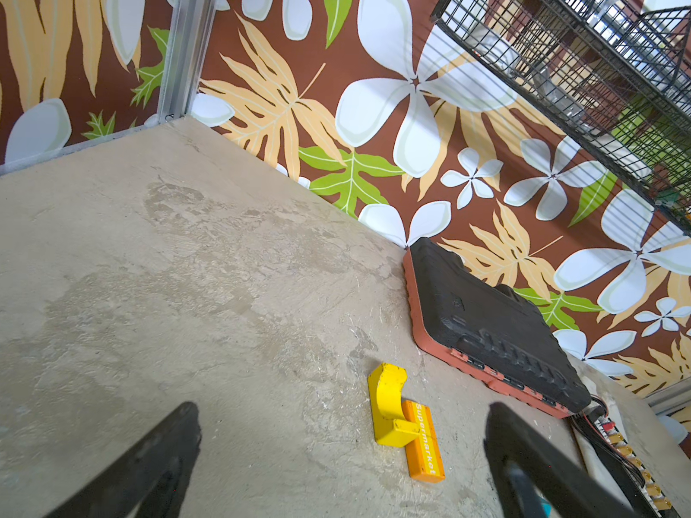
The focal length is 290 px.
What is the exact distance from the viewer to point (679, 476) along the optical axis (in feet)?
1.674

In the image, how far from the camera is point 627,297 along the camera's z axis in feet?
1.939

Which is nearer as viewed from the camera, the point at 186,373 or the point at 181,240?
the point at 186,373

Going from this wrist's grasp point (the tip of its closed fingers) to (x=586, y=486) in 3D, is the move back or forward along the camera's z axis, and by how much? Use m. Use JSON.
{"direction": "back", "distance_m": 0.031}

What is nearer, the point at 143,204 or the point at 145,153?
the point at 143,204

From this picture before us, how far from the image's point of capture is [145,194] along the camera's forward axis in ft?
0.989

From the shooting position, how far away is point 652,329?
0.623 meters

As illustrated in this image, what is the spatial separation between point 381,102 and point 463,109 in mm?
128

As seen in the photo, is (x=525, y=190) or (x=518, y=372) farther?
(x=525, y=190)

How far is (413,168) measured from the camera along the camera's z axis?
50.9 centimetres

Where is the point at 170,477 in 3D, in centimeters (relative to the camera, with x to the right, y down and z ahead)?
(-4.9, 5.7, 8.1)

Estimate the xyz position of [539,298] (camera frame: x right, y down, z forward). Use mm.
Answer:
(407, 77, 614)

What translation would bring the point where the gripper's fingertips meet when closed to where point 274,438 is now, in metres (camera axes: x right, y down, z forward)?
(-0.050, 0.072, 0.117)

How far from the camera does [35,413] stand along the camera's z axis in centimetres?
15.6

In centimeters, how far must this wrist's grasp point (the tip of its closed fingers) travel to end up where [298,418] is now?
15.6

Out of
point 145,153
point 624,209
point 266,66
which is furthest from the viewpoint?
point 624,209

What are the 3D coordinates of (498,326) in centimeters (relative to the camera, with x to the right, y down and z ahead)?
(20.3, 8.4, 39.0)

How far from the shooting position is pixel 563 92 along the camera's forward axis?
315 millimetres

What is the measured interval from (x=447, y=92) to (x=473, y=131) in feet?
0.238

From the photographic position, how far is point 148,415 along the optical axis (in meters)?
0.182

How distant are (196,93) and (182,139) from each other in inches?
5.12

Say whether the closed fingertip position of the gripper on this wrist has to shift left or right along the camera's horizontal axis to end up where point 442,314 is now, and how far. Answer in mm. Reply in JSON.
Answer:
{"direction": "right", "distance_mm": 116}

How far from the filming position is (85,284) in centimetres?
21.3

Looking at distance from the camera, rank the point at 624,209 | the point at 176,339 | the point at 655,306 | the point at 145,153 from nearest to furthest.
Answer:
the point at 176,339 < the point at 145,153 < the point at 624,209 < the point at 655,306

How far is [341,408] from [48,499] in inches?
7.22

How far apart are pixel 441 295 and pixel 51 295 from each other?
14.51 inches

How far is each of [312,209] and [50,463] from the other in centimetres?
37.7
